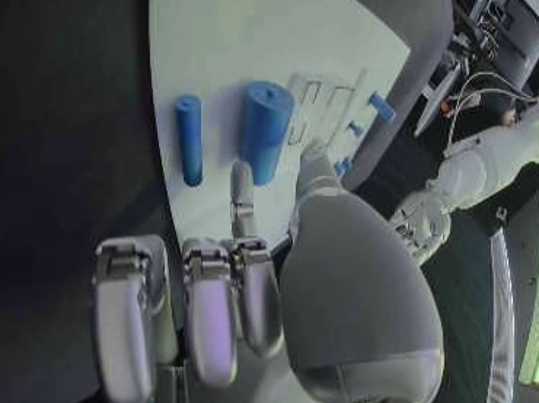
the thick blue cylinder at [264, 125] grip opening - 33 millimetres.
